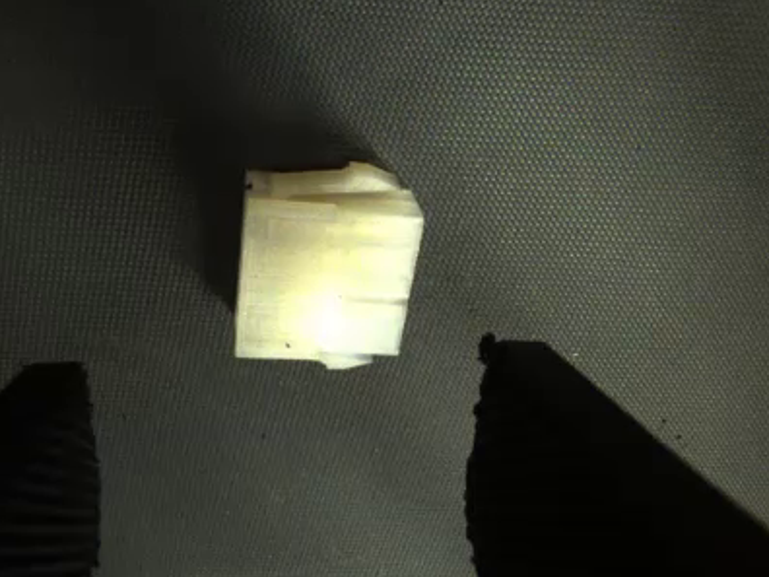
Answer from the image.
Determine whether the terminal at (321, 269) is narrower than 9.6 millimetres. Reply YES or NO. Answer: NO
How far does the camera sit from the terminal at (321, 269)? Answer: 157 millimetres
